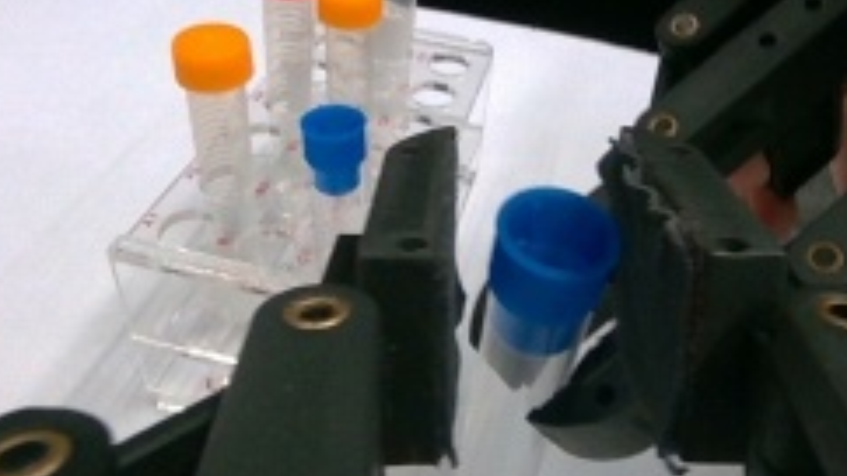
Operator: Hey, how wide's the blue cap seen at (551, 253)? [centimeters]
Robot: about 1.6 centimeters
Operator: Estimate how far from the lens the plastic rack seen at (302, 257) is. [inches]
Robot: about 8.6 inches
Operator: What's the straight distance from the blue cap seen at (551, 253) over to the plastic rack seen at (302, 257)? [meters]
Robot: about 0.126 meters
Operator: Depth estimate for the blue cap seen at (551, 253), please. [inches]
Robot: about 4.2 inches
